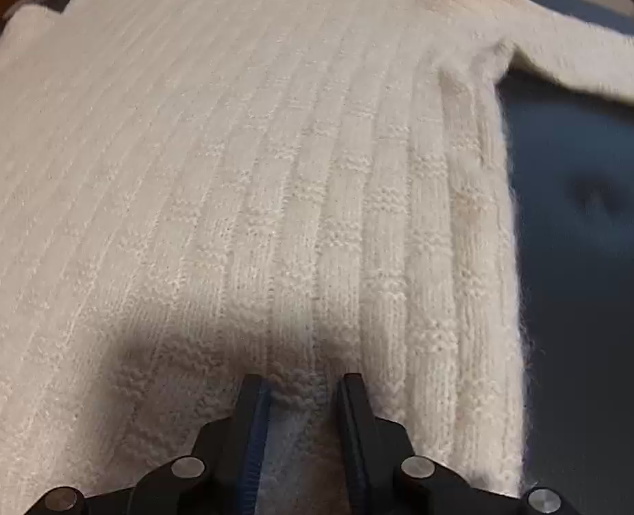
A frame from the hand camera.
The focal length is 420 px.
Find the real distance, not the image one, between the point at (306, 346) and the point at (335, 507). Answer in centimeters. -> 5.0 centimeters
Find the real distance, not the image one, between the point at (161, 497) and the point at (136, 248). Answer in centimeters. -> 11.2 centimeters
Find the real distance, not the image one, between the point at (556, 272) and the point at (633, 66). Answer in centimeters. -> 22.1 centimeters
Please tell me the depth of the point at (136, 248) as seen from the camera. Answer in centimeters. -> 15.7 centimeters
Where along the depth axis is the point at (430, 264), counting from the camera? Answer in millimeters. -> 141 millimeters
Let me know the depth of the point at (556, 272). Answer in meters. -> 0.144 meters
